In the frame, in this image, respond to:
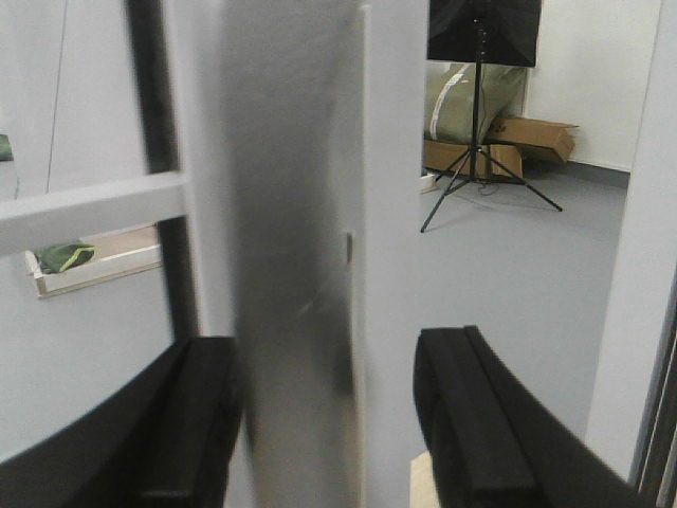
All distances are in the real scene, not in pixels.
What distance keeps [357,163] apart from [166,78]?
0.194ft

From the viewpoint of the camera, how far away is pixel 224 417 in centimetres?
9.6

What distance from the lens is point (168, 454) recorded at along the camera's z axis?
7.9cm

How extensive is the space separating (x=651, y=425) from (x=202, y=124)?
1.479 feet

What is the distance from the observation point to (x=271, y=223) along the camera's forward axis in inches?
5.78

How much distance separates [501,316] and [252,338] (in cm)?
182.0

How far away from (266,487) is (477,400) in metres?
0.109

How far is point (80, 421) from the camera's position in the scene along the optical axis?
80mm

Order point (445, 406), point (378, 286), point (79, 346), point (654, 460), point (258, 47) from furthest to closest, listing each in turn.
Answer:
point (79, 346), point (654, 460), point (378, 286), point (258, 47), point (445, 406)

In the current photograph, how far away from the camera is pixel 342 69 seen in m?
0.145

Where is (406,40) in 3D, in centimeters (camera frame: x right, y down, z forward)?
(2.4, -5.7, 15.9)

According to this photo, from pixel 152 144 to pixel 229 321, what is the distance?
64mm

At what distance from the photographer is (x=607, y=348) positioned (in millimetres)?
437

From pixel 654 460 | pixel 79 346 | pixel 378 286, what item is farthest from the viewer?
pixel 79 346

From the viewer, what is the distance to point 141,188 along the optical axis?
0.169 meters

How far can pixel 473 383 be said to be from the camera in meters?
0.091

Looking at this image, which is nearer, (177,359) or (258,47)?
(177,359)

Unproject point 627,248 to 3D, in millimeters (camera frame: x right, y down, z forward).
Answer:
(229, 14, 402)

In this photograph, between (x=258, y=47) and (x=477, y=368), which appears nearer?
(x=477, y=368)

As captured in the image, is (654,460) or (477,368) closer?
(477,368)

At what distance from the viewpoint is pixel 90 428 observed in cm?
7.7

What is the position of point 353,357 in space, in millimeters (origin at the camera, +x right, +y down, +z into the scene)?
(9, 41, 169)

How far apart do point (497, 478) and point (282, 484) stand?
116 mm
